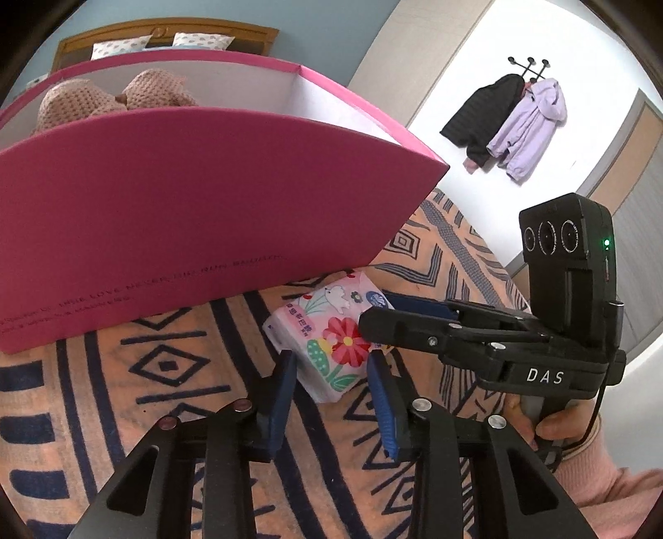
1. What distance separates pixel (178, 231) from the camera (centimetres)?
7.9 cm.
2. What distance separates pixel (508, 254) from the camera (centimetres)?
117.7 cm.
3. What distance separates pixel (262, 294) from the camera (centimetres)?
14.5 cm.
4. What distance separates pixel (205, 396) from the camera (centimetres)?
9.9 cm.
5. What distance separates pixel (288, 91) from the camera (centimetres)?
23.3 cm.
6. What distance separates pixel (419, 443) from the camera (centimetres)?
6.3 cm.
